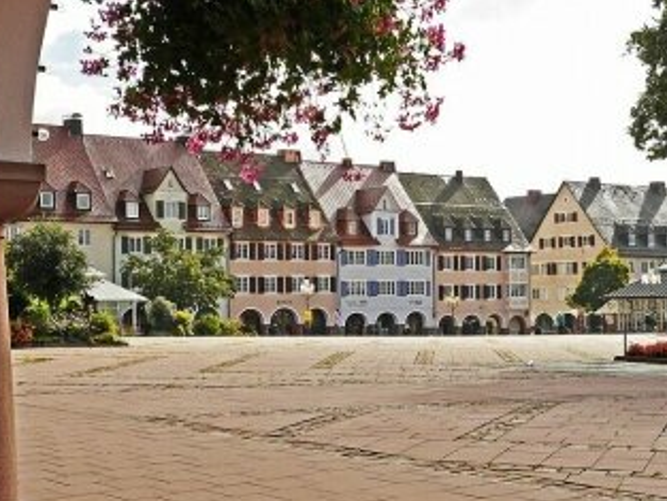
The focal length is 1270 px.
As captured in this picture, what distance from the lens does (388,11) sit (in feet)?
13.4

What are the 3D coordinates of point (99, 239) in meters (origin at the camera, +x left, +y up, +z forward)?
(11.57, 0.53, 61.84)

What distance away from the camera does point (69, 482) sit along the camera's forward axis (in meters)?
8.69

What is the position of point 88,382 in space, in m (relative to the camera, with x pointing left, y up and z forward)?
(3.79, -2.05, 19.39)

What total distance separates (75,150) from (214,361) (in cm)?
3899

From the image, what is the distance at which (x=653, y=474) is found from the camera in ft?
29.6

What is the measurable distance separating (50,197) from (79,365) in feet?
123

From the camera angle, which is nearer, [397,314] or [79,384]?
[79,384]

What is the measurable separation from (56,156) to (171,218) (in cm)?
655

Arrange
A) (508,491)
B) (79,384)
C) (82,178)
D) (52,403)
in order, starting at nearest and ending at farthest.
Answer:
1. (508,491)
2. (52,403)
3. (79,384)
4. (82,178)

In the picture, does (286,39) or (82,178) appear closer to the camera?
(286,39)

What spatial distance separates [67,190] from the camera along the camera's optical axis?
61121 mm

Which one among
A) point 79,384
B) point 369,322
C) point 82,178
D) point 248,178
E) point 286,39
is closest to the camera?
point 286,39

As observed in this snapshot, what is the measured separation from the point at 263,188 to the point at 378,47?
212 feet

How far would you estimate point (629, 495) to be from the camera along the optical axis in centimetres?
811

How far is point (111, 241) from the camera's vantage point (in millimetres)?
62257

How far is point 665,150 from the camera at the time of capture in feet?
78.5

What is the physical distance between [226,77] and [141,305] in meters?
54.9

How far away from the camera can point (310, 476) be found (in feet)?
29.4

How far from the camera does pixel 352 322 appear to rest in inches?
2884

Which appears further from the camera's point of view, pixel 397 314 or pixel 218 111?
pixel 397 314

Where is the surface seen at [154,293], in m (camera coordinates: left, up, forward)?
(8.10, -1.93, 56.91)

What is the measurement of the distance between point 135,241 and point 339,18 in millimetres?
59751
